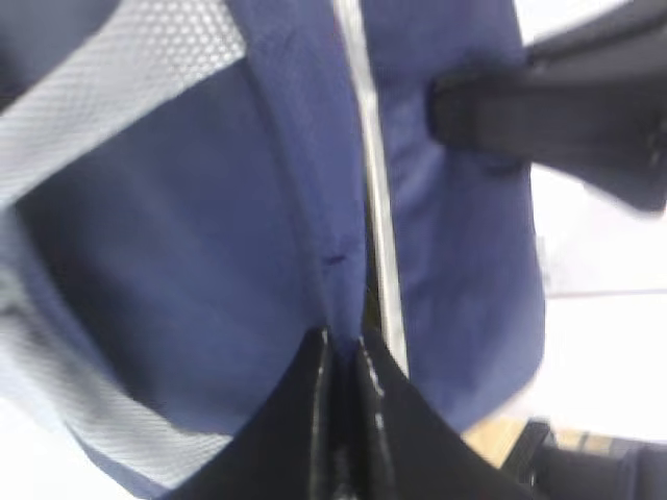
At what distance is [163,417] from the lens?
0.476ft

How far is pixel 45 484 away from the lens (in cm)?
26.1

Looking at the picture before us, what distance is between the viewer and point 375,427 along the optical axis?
80 millimetres

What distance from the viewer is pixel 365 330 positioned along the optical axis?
0.378ft

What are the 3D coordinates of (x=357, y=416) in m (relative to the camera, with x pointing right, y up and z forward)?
(0.005, -0.037, 0.104)

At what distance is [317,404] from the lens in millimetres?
84

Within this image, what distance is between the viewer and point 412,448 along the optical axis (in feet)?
0.236

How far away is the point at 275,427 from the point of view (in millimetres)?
78

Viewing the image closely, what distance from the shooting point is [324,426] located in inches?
3.05

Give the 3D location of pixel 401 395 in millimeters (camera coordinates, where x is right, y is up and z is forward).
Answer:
(12, -28, 87)

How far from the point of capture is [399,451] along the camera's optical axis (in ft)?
0.233

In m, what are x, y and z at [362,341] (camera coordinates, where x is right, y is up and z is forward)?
(0.006, -0.023, 0.108)

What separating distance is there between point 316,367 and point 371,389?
0.012 meters
